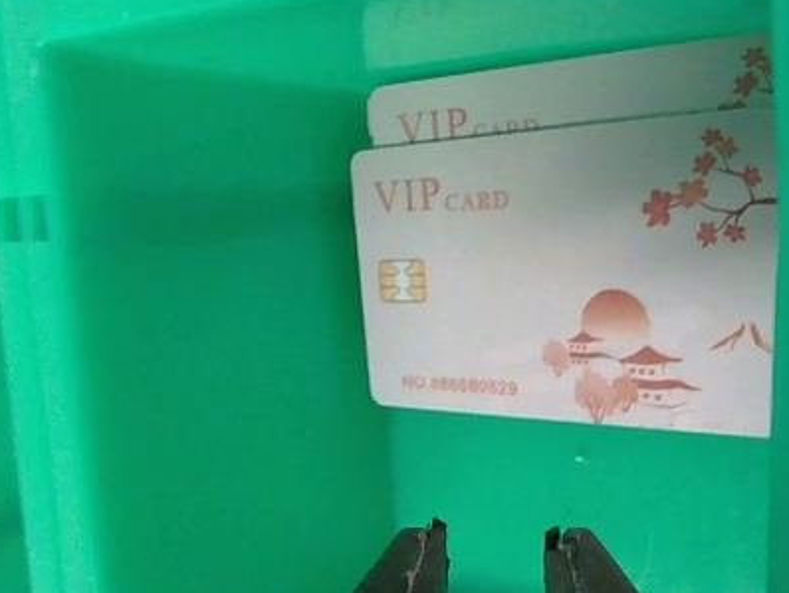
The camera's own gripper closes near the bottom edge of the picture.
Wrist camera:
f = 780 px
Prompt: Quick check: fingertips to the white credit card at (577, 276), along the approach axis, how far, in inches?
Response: About 2.3 inches.

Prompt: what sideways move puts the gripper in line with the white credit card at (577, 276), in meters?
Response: Right: 0.015 meters.

